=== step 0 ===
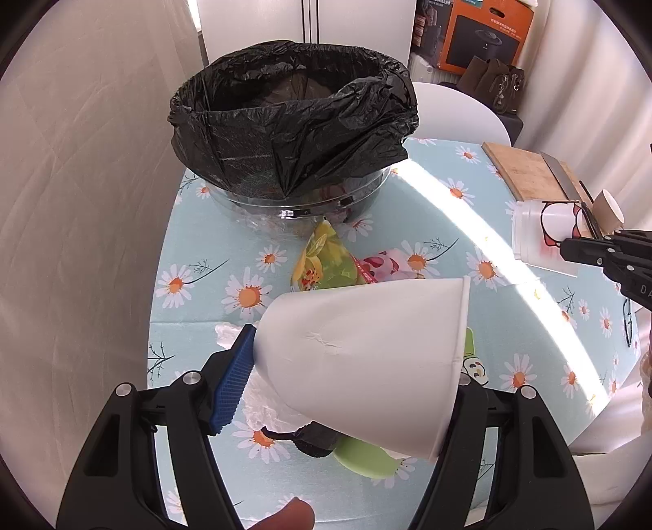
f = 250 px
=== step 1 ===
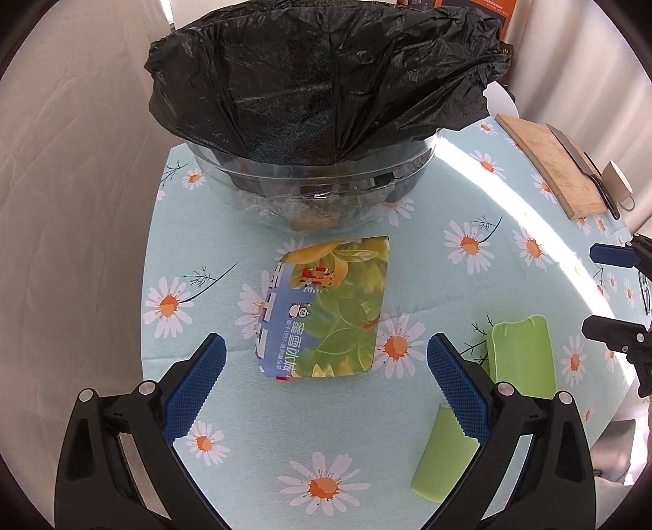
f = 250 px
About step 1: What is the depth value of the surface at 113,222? The surface at 113,222 appears at a camera distance of 0.381 m.
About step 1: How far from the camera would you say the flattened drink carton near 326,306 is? Judging by eye, the flattened drink carton near 326,306 is 0.168 m from the camera.
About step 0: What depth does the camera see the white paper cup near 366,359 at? The camera is separated from the white paper cup near 366,359 by 0.083 m.
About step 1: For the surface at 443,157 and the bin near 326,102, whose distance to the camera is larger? Between the surface at 443,157 and the bin near 326,102, the one lying at greater depth is the surface at 443,157.
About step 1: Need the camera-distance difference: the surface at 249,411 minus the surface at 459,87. The additional distance from the camera to the surface at 249,411, beyond the surface at 459,87, is 0.082 m.
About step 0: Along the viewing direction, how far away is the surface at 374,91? The z-distance from the camera to the surface at 374,91 is 0.127 m.
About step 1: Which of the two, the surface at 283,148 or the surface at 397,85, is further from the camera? Measured from the camera, the farther of the surface at 283,148 and the surface at 397,85 is the surface at 283,148.
